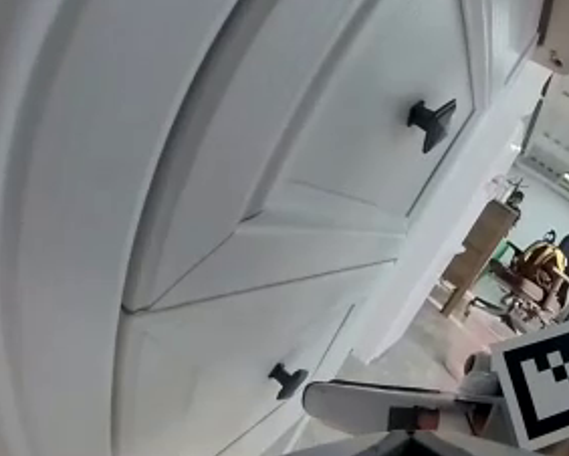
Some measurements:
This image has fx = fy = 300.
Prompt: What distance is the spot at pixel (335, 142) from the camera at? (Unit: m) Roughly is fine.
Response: About 0.13 m.

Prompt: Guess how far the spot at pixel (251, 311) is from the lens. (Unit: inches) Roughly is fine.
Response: That's 6 in.

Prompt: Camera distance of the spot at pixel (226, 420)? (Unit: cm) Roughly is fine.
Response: Around 19 cm.

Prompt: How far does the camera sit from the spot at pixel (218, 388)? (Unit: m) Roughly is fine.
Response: About 0.16 m.

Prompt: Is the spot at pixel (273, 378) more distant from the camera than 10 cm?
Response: Yes.

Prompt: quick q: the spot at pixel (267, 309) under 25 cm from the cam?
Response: Yes.

